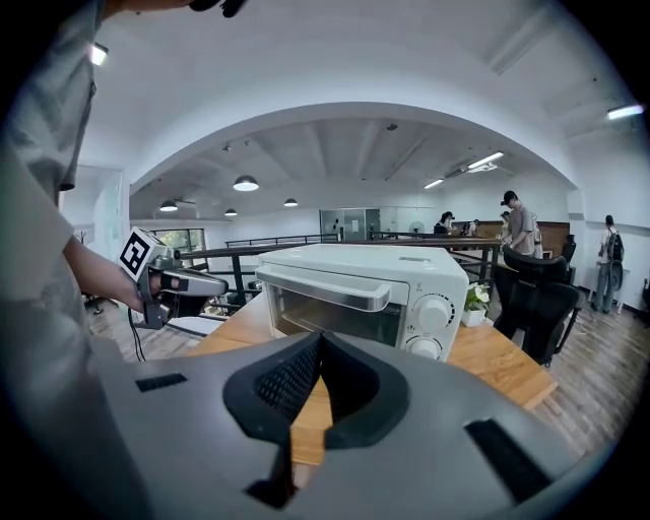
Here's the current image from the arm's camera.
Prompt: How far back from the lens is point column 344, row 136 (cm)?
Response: 306.4 cm

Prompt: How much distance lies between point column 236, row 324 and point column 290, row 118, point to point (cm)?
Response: 164.2 cm

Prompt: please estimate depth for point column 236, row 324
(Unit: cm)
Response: 51.2 cm

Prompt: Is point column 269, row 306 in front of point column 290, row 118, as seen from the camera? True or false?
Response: True

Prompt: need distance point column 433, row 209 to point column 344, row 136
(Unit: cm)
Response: 445.4 cm

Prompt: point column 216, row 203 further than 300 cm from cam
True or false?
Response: True

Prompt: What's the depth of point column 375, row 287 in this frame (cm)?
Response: 21.4 cm

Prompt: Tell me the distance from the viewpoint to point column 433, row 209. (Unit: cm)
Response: 516.6 cm

